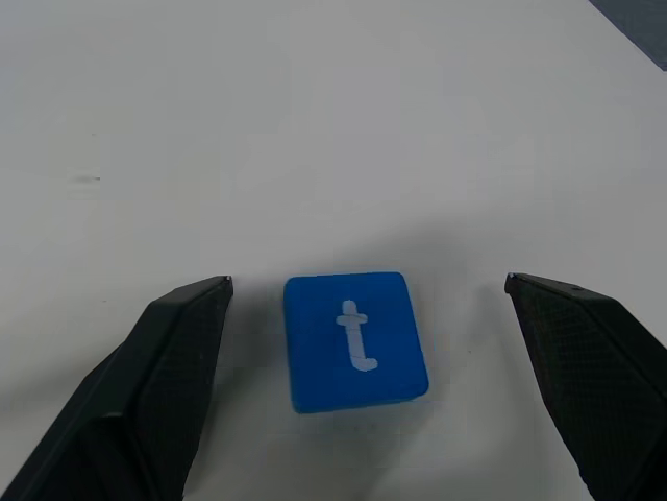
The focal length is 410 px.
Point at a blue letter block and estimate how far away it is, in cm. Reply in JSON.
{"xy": [356, 340], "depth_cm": 10.0}
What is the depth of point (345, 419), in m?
0.104
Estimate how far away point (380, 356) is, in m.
0.099
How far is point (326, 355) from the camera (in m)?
0.097
